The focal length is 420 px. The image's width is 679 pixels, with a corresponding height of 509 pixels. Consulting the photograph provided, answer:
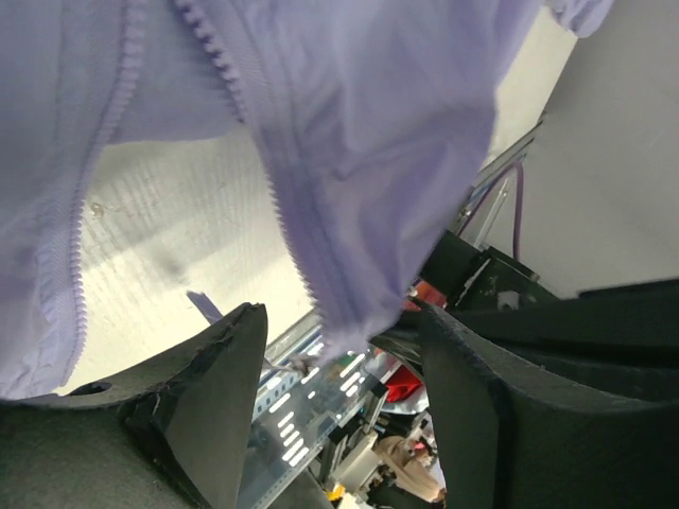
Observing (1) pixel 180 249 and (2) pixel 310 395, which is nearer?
(1) pixel 180 249

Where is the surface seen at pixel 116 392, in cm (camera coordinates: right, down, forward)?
(-3.6, 2.2, 6.7)

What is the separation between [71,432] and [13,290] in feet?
0.37

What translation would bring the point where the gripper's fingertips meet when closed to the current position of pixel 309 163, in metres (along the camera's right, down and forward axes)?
(-0.010, -0.050, -0.010)

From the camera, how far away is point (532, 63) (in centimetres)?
41.2

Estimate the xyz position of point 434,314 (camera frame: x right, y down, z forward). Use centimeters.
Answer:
(2.8, 1.7, 12.5)

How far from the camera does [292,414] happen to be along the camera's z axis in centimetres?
51.0

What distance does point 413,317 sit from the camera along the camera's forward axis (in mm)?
163

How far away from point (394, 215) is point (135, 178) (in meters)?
0.10

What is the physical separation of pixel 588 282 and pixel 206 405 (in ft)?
2.45

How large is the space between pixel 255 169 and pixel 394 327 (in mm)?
99

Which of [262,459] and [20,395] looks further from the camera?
[262,459]

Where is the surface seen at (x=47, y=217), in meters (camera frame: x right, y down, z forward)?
(-0.091, -0.013, 0.127)

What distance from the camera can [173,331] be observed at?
0.22m

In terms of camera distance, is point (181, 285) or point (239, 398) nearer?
point (239, 398)

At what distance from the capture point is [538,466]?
58 mm

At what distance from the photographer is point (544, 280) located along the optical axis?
0.75m

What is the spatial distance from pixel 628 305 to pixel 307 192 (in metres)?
0.12

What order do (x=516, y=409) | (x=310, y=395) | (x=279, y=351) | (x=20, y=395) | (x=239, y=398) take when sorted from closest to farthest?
(x=516, y=409), (x=239, y=398), (x=20, y=395), (x=279, y=351), (x=310, y=395)

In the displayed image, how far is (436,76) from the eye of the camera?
0.15 metres

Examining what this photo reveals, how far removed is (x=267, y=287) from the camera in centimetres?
27.4

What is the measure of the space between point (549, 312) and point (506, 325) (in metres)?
0.02

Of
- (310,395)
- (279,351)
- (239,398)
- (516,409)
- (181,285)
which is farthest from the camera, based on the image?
(310,395)

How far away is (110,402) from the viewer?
0.06 m

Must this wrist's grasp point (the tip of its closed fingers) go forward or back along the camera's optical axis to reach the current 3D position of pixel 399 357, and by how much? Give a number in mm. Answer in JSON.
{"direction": "forward", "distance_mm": 26}

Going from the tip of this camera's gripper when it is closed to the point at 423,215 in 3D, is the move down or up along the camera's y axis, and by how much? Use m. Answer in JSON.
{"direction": "up", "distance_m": 0.035}

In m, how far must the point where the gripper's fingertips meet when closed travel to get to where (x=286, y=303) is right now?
0.16
